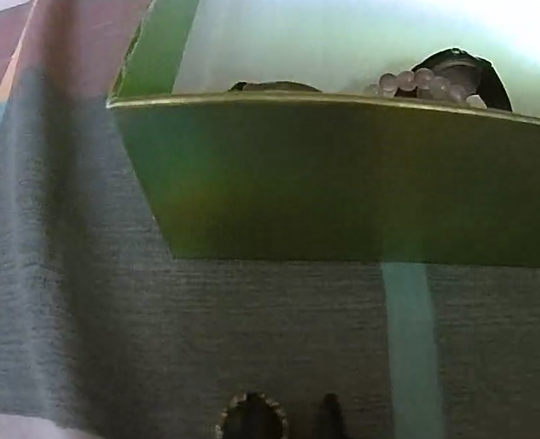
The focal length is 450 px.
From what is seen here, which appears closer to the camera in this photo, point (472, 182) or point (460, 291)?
point (472, 182)

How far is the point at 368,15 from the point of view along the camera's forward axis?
0.23 m

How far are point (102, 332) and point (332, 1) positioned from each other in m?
0.21

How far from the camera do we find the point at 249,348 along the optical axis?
133 millimetres

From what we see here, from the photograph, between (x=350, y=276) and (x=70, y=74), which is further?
(x=70, y=74)

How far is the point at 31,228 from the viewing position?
0.14 meters

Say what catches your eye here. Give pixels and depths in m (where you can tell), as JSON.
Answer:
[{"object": "bed", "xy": [69, 283], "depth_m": 0.135}, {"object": "flat beaded ring", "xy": [253, 419]}]

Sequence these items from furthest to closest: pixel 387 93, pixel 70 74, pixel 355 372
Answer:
pixel 70 74, pixel 387 93, pixel 355 372

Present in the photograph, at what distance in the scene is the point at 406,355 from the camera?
13.0 centimetres

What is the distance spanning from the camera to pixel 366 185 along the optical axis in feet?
0.37

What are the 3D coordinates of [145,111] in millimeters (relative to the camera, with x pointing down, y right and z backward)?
(-24, -27, -93)

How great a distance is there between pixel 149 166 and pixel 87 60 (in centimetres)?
15.0

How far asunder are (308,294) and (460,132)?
7.3cm

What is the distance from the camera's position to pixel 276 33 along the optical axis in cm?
22.1

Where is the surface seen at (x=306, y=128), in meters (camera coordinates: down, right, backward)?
(-0.020, 0.008, -0.096)

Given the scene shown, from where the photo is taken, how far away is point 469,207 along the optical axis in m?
0.12

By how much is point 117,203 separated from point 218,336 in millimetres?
67

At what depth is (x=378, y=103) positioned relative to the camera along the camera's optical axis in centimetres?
8.9
